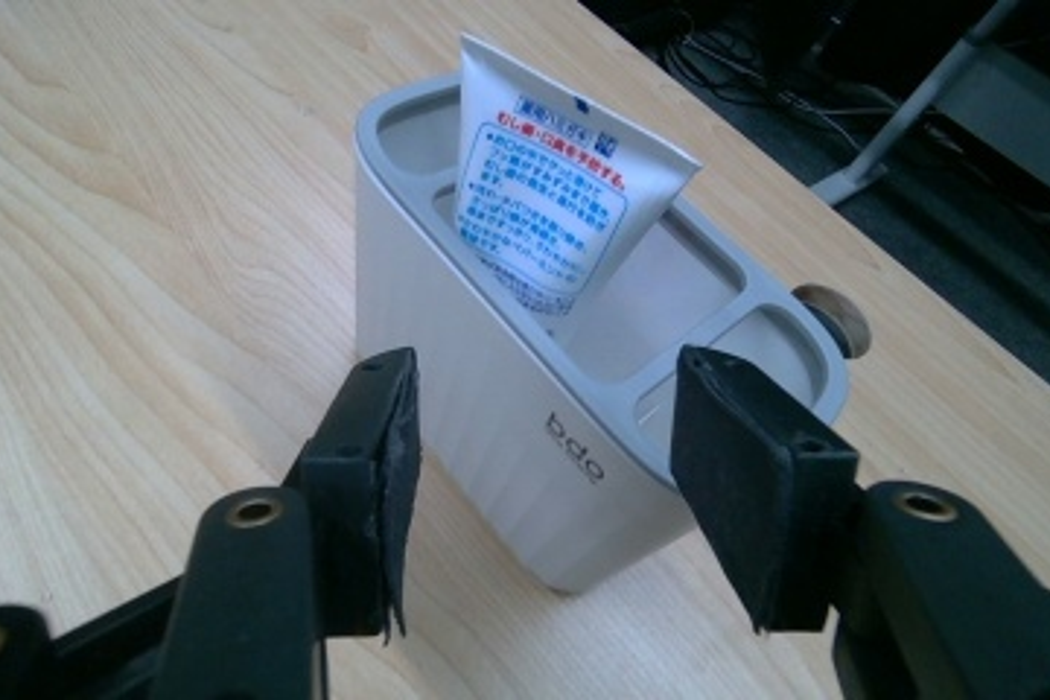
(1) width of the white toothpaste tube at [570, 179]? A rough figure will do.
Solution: about 5 cm
